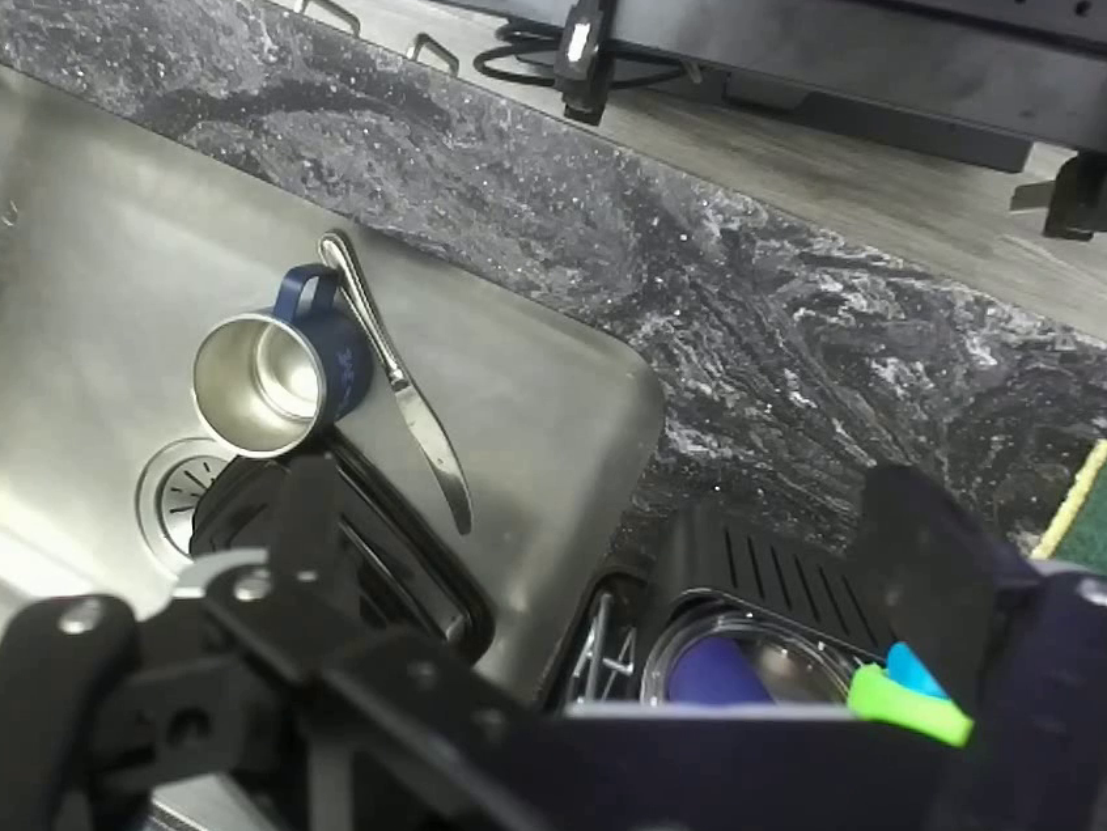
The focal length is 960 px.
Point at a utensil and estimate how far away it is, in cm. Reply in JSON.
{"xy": [338, 253], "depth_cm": 65.1}
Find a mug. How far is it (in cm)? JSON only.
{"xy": [285, 367], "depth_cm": 68.1}
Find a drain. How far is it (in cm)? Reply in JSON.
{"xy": [181, 471], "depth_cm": 72.1}
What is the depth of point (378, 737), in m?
0.088
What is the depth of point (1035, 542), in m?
0.460
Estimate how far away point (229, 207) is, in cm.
67.2
